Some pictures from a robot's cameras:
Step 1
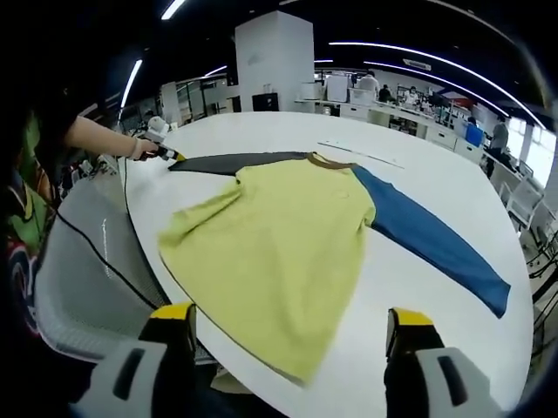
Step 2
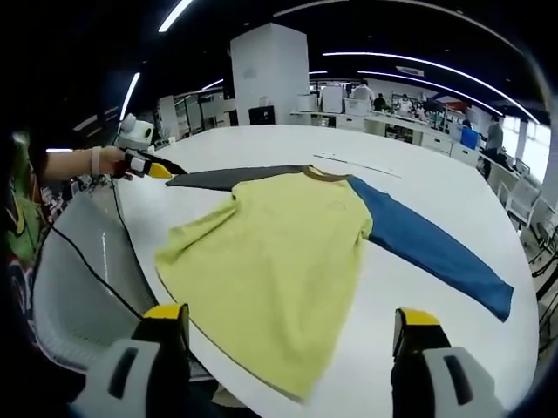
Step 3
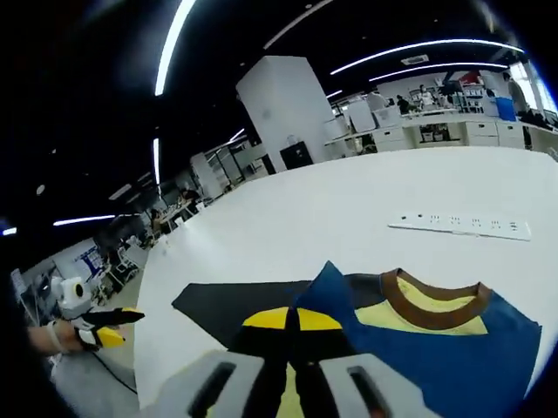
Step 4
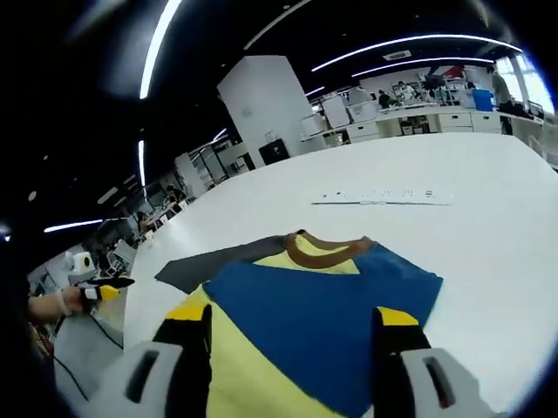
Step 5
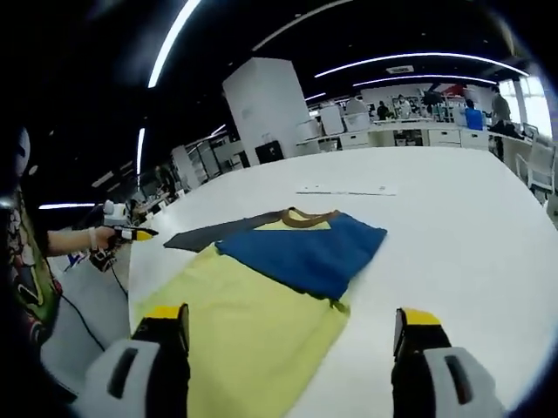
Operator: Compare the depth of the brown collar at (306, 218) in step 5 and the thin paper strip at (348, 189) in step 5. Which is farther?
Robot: The thin paper strip
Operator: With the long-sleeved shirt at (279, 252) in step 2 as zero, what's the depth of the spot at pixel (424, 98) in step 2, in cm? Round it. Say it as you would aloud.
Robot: Three hundred ten centimetres
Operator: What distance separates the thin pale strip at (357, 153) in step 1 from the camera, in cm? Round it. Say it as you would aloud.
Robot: Fifty centimetres
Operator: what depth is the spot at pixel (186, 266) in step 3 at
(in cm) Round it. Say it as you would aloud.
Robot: Fifty-four centimetres
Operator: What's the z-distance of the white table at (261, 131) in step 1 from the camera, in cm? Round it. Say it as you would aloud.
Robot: Seventy-five centimetres
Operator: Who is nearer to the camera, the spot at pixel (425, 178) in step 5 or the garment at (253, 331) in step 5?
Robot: The garment at (253, 331) in step 5
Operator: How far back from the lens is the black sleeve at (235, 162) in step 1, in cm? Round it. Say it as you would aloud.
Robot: Forty-seven centimetres
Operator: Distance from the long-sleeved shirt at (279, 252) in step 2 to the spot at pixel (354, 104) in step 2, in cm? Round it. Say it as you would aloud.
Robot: Two hundred forty-three centimetres
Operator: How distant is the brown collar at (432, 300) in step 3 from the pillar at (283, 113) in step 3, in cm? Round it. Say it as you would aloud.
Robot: Two hundred eighty-four centimetres
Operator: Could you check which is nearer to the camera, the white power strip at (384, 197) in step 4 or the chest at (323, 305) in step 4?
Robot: The chest
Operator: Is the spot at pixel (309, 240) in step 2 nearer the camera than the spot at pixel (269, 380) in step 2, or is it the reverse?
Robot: The spot at pixel (269, 380) in step 2
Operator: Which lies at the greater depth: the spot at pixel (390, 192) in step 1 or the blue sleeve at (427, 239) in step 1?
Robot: The spot at pixel (390, 192) in step 1
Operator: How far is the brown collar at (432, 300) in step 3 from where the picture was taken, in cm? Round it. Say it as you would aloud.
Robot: Fourteen centimetres
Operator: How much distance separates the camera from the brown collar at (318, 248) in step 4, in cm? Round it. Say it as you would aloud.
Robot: Twenty-seven centimetres
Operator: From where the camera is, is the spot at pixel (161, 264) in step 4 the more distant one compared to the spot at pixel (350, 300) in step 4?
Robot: Yes
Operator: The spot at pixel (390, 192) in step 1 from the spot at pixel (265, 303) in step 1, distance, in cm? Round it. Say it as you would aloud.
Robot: Thirty-one centimetres
